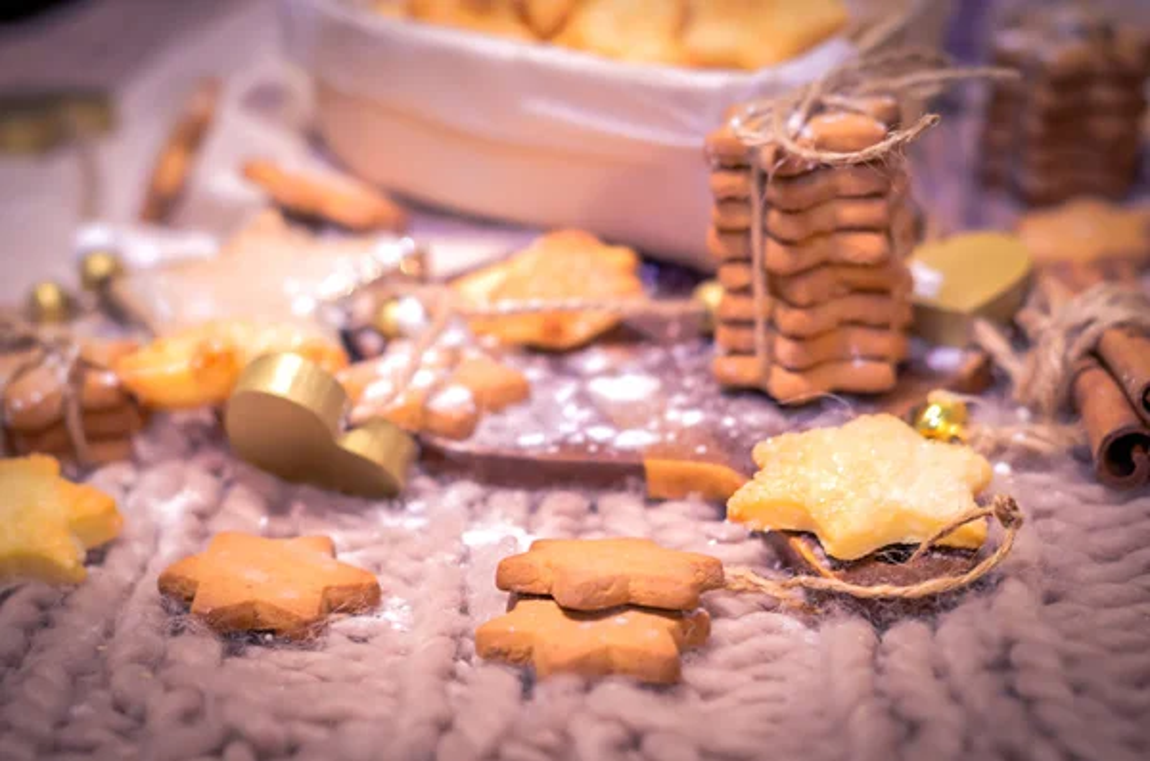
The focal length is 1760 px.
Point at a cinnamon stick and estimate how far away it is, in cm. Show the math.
Position in the image: (179, 154)
Endpoints: (148, 221), (213, 79)
Size in the image = sqrt((213 - 148)**2 + (221 - 79)**2) = 156 px
True size ~ 5.9 cm
Depth = focal length * true size / size in the image = 1760 * 5.9 / 156 = 66.6 cm
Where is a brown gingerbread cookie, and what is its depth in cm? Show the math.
Position in the image: (610, 574)
Endpoints: (499, 570), (721, 577)
Size in the image = sqrt((721 - 499)**2 + (577 - 570)**2) = 222 px
True size ~ 5.1 cm
Depth = focal length * true size / size in the image = 1760 * 5.1 / 222 = 40.4 cm
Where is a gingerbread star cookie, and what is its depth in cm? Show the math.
Position in the image: (863, 487)
Endpoints: (742, 487), (984, 487)
Size in the image = 984 - 742 = 242 px
True size ~ 5.8 cm
Depth = focal length * true size / size in the image = 1760 * 5.8 / 242 = 42.2 cm
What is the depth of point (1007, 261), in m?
0.51
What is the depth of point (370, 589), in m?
0.42
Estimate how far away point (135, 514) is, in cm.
46.3
